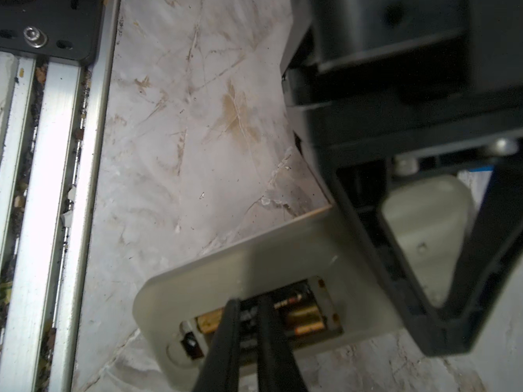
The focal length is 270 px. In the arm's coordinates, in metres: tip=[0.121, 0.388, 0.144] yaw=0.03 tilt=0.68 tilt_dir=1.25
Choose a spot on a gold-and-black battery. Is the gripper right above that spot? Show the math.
Gold-and-black battery: at (305, 322)
Spot straight below the gripper: (203, 253)
Error right in the image ~ 0.020 m
Error up in the image ~ -0.004 m
Image right, in the arm's axes = (cos(yaw), sin(yaw)) = (cos(0.03), sin(0.03)) = (1.000, 0.030)
Image up, in the arm's axes = (-sin(yaw), cos(yaw)) = (-0.030, 1.000)
Move = error right * image right + error up * image up = 0.020 * (1.000, 0.030) + (-0.004) * (-0.030, 1.000) = (0.020, -0.003) m
Goal = tip + move = (0.121, 0.388) + (0.020, -0.003) = (0.141, 0.385) m
Distance to move = sqrt(0.020**2 + (-0.003)**2) = 0.02022 m
Lined up (within 0.02 m)? 0.02022 >= 0.02, so no
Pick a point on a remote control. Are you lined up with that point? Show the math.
Remote control: at (246, 267)
Spot straight below the gripper: (203, 253)
Error right in the image ~ -0.001 m
Error up in the image ~ 0.015 m (measured parallel to the ground, though from here the point appears below the landing spot)
Image right, in the arm's axes = (cos(yaw), sin(yaw)) = (cos(0.03), sin(0.03)) = (1.000, 0.030)
Image up, in the arm's axes = (-sin(yaw), cos(yaw)) = (-0.030, 1.000)
Move = error right * image right + error up * image up = -0.001 * (1.000, 0.030) + 0.015 * (-0.030, 1.000) = (-0.001, 0.015) m
Goal = tip + move = (0.121, 0.388) + (-0.001, 0.015) = (0.120, 0.403) m
Distance to move = sqrt((-0.001)**2 + 0.015**2) = 0.015 m
Lined up (within 0.02 m)? 0.015 < 0.02, so yes
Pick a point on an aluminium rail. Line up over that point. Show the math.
Aluminium rail: at (58, 173)
Spot straight below the gripper: (203, 253)
Error right in the image ~ -0.108 m
Error up in the image ~ 0.058 m
Image right, in the arm's axes = (cos(yaw), sin(yaw)) = (cos(0.03), sin(0.03)) = (1.000, 0.030)
Image up, in the arm's axes = (-sin(yaw), cos(yaw)) = (-0.030, 1.000)
Move = error right * image right + error up * image up = -0.108 * (1.000, 0.030) + 0.058 * (-0.030, 1.000) = (-0.110, 0.055) m
Goal = tip + move = (0.121, 0.388) + (-0.110, 0.055) = (0.011, 0.443) m
Distance to move = sqrt((-0.110)**2 + 0.055**2) = 0.123 m
Lined up to begin with (within 0.02 m)? 0.123 >= 0.02, so no
